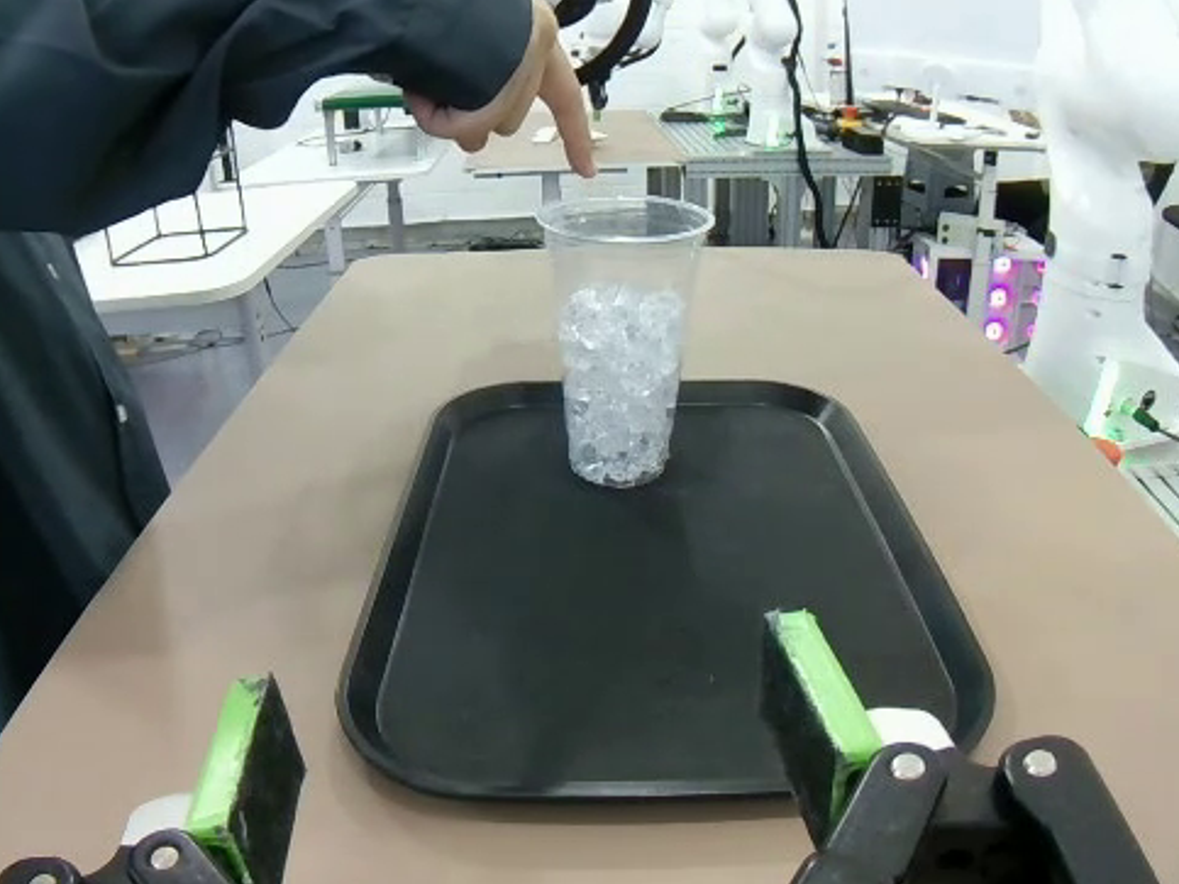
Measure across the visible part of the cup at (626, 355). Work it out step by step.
True size: about 16.0 cm
Endpoints: (626, 199), (626, 487)
Size in the image = 487 - 199 = 288 px
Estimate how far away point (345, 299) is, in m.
0.817
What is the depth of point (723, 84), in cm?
281.1
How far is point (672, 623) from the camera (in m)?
0.383
